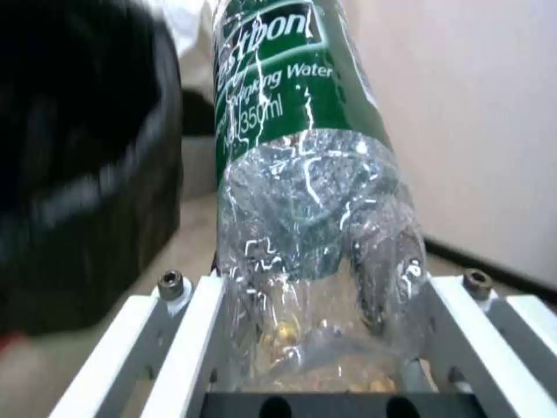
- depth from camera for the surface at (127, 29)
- 28.2 cm.
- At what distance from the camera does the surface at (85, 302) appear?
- 20.8 cm.
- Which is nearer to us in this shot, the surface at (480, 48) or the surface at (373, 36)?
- The surface at (480, 48).
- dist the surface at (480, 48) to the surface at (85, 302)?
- 120.1 cm.
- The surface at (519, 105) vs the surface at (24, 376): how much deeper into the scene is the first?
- 46.1 cm.
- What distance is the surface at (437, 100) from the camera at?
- 103.2 cm.
